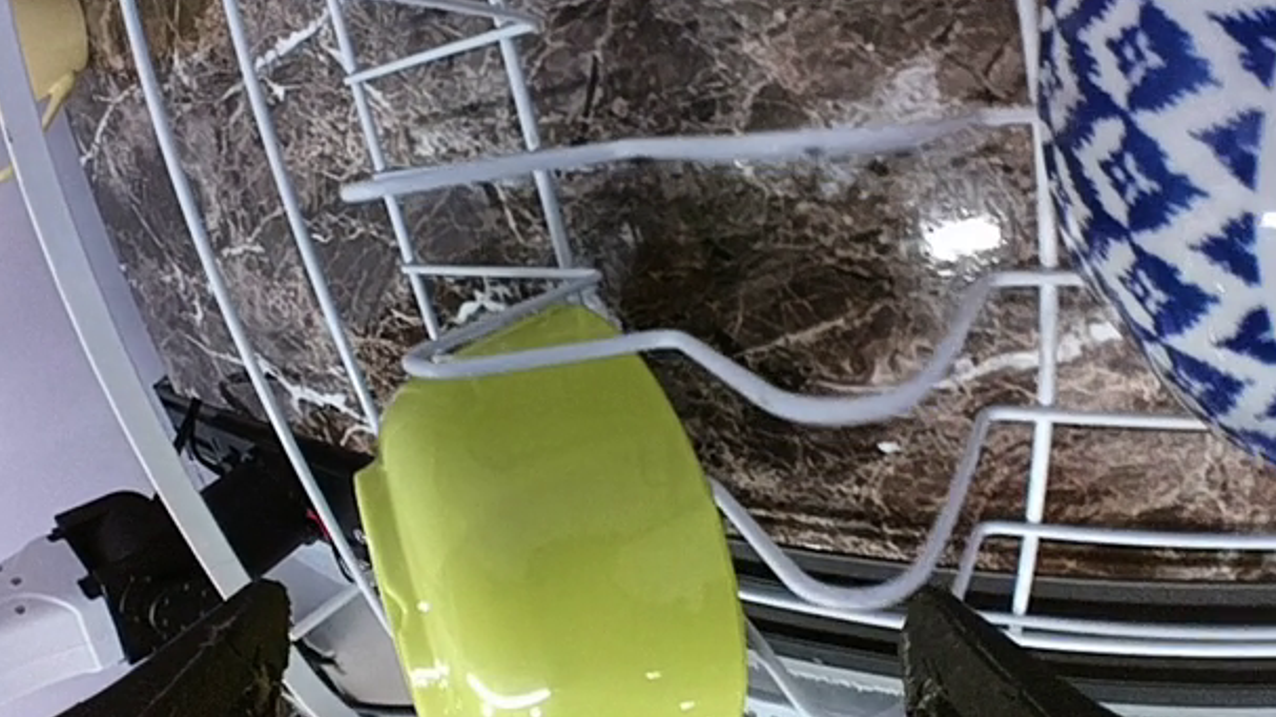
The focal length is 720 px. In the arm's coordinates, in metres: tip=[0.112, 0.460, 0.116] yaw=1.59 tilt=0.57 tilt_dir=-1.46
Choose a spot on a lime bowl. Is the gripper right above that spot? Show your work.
Lime bowl: pixel (562, 566)
Spot straight below the gripper: (626, 599)
Gap right in the picture ≈ -0.011 m
Gap up in the picture ≈ 0.001 m
Picture right, in the arm's axes = (cos(yaw), sin(yaw)) = (cos(1.59), sin(1.59)) = (-0.019, 1.000)
Picture up, in the arm's axes = (-sin(yaw), cos(yaw)) = (-1.000, -0.019)
Move = gap right × picture right + gap up × picture up = -0.011 × (-0.019, 1.000) + 0.001 × (-1.000, -0.019) = (-0.001, -0.011) m
Goal = tip + move = (0.112, 0.460) + (-0.001, -0.011) = (0.111, 0.449) m
Length of the move = √((-0.001)² + (-0.011)²) = 0.011 m
Lined up (within 0.02 m)? 0.011 < 0.02, so yes
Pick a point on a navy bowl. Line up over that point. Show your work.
Navy bowl: pixel (1182, 146)
Spot straight below the gripper: (626, 599)
Gap right in the picture ≈ 0.054 m
Gap up in the picture ≈ 0.073 m
Picture right, in the arm's axes = (cos(yaw), sin(yaw)) = (cos(1.59), sin(1.59)) = (-0.019, 1.000)
Picture up, in the arm's axes = (-sin(yaw), cos(yaw)) = (-1.000, -0.019)
Move = gap right × picture right + gap up × picture up = 0.054 × (-0.019, 1.000) + 0.073 × (-1.000, -0.019) = (-0.074, 0.053) m
Goal = tip + move = (0.112, 0.460) + (-0.074, 0.053) = (0.038, 0.513) m
Length of the move = √((-0.074)² + 0.053²) = 0.091 m
Already lined up (within 0.02 m)? 0.091 ≥ 0.02, so no
